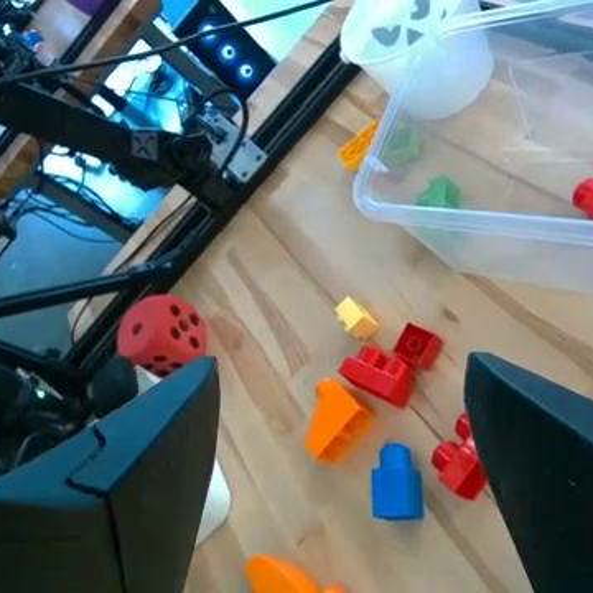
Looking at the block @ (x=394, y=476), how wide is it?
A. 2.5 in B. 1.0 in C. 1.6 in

C

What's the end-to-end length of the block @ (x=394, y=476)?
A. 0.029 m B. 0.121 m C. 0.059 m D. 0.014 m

C

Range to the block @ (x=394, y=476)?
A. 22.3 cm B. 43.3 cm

B

